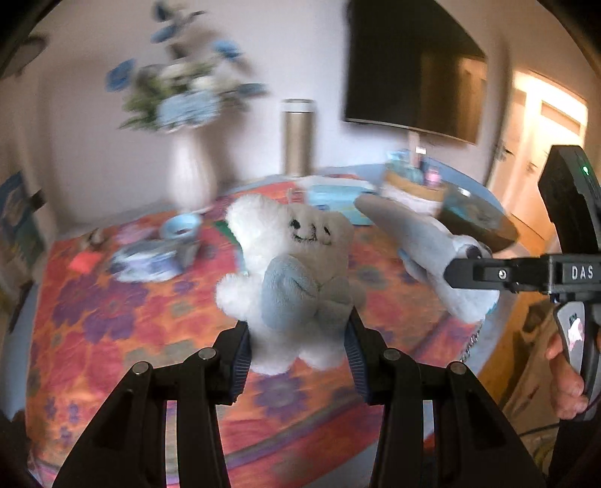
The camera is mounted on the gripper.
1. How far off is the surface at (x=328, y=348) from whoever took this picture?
I'd say 3.9 in.
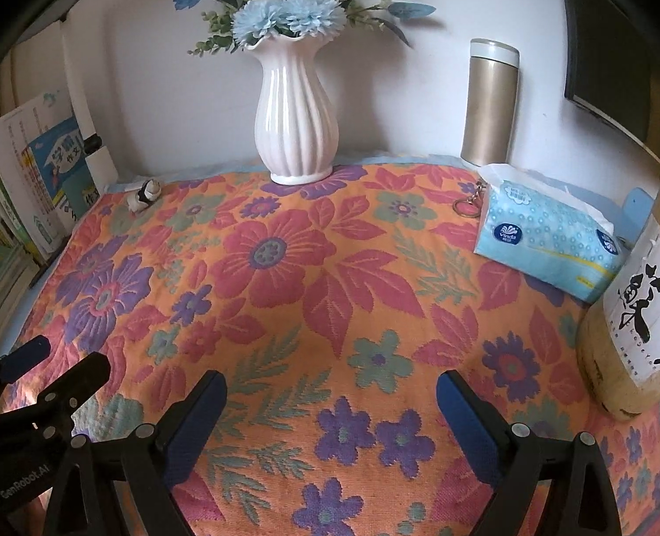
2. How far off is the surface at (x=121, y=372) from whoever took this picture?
I'd say 5.2 in.
